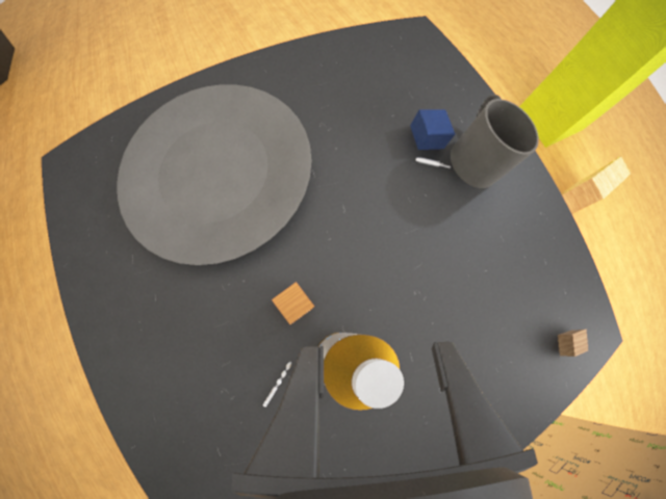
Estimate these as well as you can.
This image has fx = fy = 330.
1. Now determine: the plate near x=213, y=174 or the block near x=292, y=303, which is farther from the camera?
plate
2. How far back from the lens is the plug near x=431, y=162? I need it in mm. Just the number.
421
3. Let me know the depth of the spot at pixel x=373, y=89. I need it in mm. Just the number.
450
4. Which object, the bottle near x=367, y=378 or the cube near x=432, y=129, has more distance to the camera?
cube
